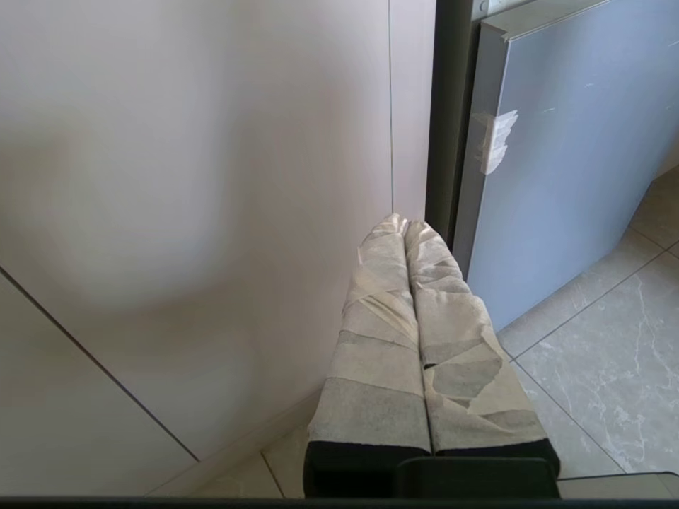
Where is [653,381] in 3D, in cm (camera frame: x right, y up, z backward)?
(71.8, -29.1, -103.5)

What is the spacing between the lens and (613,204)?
1006 millimetres

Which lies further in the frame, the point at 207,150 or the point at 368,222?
the point at 368,222

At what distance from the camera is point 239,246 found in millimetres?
598

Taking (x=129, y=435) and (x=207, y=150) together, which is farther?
(x=129, y=435)

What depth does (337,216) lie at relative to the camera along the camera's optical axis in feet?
2.19

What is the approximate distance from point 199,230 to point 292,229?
129mm

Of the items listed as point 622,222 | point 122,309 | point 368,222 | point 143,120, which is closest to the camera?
point 143,120

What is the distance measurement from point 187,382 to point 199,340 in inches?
3.52

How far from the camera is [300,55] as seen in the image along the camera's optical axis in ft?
1.57

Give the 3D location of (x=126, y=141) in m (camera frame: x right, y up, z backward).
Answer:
(-0.195, 0.104, -0.437)

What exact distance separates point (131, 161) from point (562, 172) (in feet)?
2.16

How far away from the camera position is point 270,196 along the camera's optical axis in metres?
0.57

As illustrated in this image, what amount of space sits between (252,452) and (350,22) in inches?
33.18

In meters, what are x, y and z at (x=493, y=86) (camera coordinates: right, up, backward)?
(0.187, 0.206, -0.566)

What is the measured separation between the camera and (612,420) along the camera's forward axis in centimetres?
99.0

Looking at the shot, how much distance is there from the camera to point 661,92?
0.80m

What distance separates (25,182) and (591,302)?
3.948ft

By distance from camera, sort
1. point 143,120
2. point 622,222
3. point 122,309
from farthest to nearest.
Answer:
point 622,222 > point 122,309 > point 143,120

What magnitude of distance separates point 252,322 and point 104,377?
8.08 inches

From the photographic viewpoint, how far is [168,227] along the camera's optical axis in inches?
20.52

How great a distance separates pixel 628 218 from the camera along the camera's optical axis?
3.694 ft

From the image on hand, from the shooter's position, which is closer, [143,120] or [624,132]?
[143,120]
